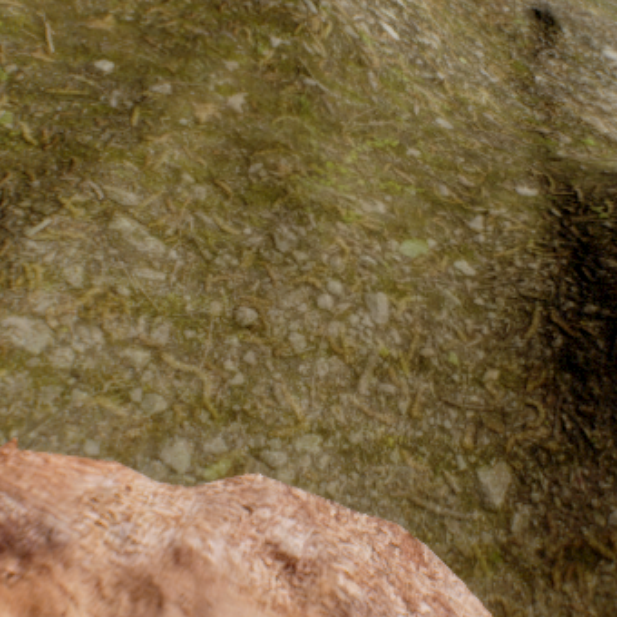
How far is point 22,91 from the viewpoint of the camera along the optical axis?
24859 millimetres

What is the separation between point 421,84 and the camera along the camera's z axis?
33725 millimetres

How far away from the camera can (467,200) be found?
27.6 m

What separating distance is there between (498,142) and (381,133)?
828cm

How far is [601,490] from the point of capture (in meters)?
19.1

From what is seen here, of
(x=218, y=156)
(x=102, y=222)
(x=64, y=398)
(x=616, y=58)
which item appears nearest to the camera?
(x=64, y=398)

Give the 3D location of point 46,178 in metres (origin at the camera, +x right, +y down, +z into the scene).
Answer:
(-9.25, -4.81, 22.27)

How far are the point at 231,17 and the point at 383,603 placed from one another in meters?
28.2

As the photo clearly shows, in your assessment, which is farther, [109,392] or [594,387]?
[594,387]

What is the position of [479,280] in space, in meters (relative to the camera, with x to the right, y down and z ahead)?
(7.49, -1.25, 24.31)

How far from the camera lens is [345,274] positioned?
23008mm

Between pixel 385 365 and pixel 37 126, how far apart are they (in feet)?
53.8

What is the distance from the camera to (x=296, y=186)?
24.8m

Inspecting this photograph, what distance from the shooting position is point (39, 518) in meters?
15.8

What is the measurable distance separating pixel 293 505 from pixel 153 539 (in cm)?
372

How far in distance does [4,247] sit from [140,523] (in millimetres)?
10046

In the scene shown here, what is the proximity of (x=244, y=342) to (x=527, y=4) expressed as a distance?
47934 millimetres

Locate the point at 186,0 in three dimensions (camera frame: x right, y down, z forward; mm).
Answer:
(-6363, -16421, 30672)

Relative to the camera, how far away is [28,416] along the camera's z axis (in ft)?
57.3

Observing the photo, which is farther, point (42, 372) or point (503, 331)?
point (503, 331)

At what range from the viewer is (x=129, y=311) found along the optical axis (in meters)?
20.0

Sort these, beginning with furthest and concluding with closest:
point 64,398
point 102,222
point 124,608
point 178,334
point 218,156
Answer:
point 218,156, point 102,222, point 178,334, point 64,398, point 124,608

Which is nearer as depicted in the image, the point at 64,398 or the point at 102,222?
the point at 64,398
